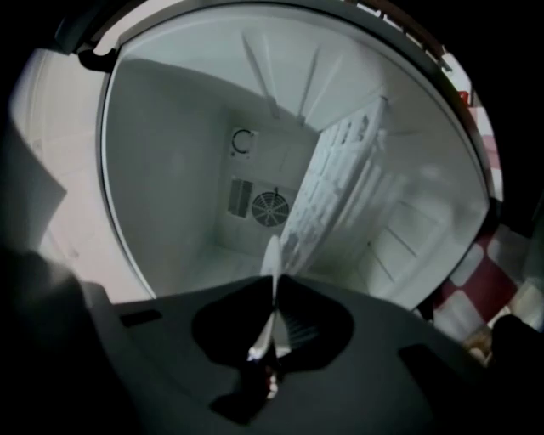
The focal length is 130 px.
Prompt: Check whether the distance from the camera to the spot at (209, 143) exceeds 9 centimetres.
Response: Yep

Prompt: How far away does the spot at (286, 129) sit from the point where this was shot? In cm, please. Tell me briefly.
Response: From where the picture was taken, the spot at (286, 129) is about 20.6 centimetres away.

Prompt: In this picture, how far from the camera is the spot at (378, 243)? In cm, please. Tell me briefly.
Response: The camera is separated from the spot at (378, 243) by 23.6 centimetres.

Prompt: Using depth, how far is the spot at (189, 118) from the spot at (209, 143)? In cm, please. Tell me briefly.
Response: The spot at (189, 118) and the spot at (209, 143) are 6.3 centimetres apart.

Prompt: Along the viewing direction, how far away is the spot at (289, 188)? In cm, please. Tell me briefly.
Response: The distance from the camera to the spot at (289, 188) is 25.6 centimetres.

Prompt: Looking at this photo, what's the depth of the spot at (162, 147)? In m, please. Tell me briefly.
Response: The spot at (162, 147) appears at a camera distance of 0.108 metres.

